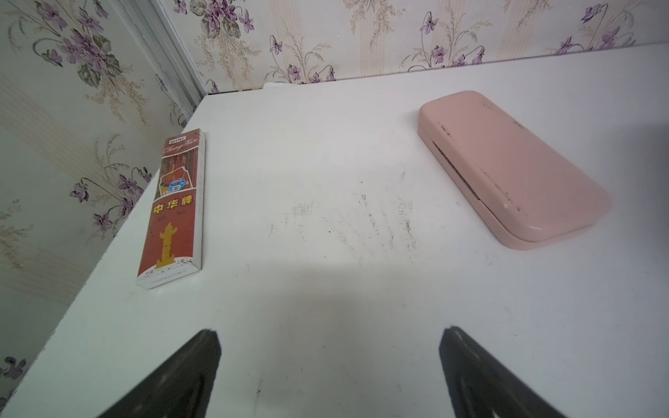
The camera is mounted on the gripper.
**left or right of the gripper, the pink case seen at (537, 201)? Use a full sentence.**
To line up with the pink case seen at (537, 201), the gripper must shift right.

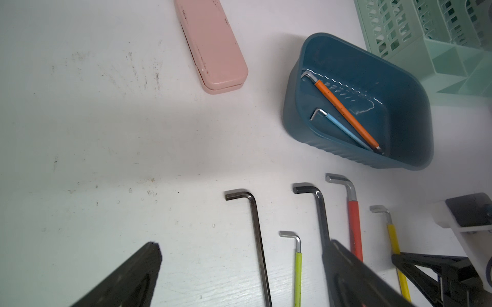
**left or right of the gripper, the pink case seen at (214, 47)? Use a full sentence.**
To line up with the pink case seen at (214, 47), the gripper must shift left.

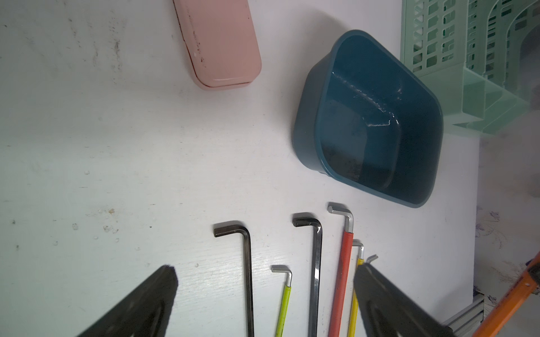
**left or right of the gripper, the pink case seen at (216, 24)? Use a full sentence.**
To line up with the pink case seen at (216, 24), the gripper must shift left.

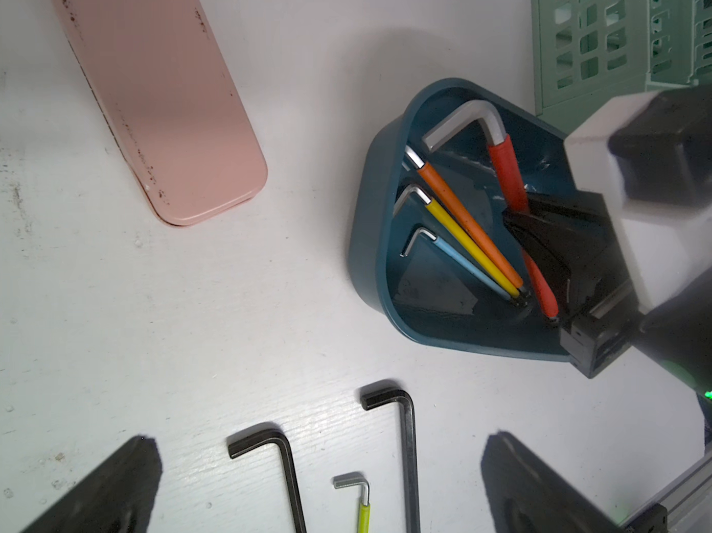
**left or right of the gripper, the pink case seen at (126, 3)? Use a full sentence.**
To line up with the pink case seen at (126, 3), the gripper must shift left.

